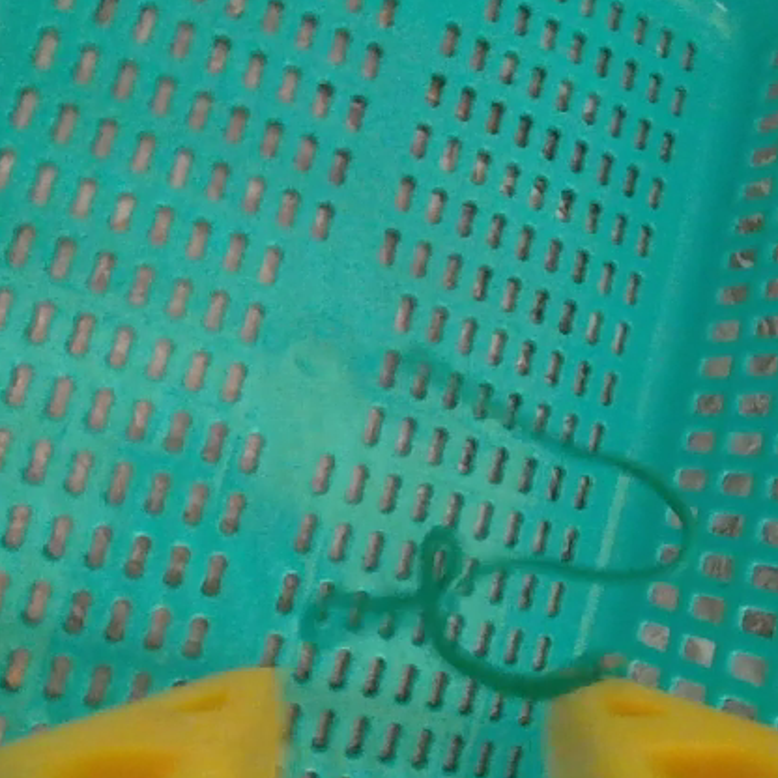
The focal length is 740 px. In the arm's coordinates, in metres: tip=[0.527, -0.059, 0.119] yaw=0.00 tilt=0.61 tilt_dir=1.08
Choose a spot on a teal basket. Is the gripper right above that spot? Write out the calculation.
Teal basket: pixel (152, 253)
Going straight down, the gripper lands at: (296, 606)
Error right in the picture ≈ -0.036 m
Error up in the picture ≈ 0.084 m
Picture right, in the arm's axes = (cos(yaw), sin(yaw)) = (cos(0.00), sin(0.00)) = (1.000, 0.000)
Picture up, in the arm's axes = (-sin(yaw), cos(yaw)) = (0.000, 1.000)
Move = error right · picture right + error up · picture up = -0.036 · (1.000, 0.000) + 0.084 · (0.000, 1.000) = (-0.036, 0.084) m
Goal = tip + move = (0.527, -0.059) + (-0.036, 0.084) = (0.491, 0.025) m
Length of the move = √((-0.036)² + 0.084²) = 0.091 m
Lined up (within 0.02 m)? 0.091 ≥ 0.02, so no
